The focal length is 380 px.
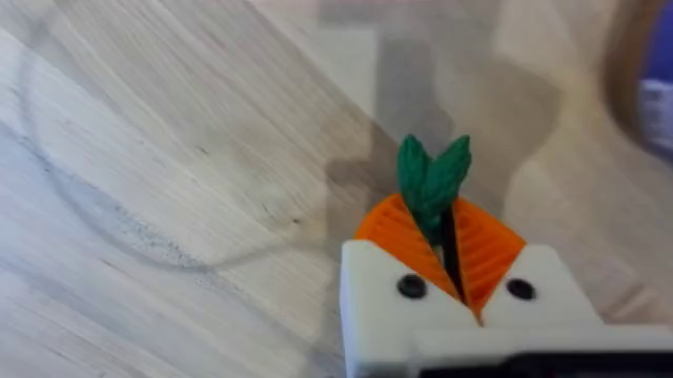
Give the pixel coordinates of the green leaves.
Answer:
[431,181]

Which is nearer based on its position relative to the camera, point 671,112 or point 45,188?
point 671,112

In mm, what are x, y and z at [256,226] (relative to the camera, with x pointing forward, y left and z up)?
(228, 46, -20)

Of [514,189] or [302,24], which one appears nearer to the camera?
[302,24]

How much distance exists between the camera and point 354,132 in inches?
8.05

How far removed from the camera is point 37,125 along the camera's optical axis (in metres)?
0.20

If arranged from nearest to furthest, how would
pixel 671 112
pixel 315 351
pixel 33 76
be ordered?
pixel 671 112
pixel 33 76
pixel 315 351

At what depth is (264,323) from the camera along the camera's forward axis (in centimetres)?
26.0

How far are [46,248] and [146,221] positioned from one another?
69mm

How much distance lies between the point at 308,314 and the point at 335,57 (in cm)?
16.4

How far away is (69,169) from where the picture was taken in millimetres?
215

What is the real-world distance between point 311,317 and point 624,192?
20.2cm

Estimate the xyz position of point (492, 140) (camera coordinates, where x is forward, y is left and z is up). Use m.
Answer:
(0.205, -0.085, 0.028)

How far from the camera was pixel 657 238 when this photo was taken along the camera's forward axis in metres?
0.23

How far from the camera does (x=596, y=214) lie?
22.3cm

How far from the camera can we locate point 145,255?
238mm

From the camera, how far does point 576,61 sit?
188 millimetres

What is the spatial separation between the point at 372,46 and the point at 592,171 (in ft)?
0.46
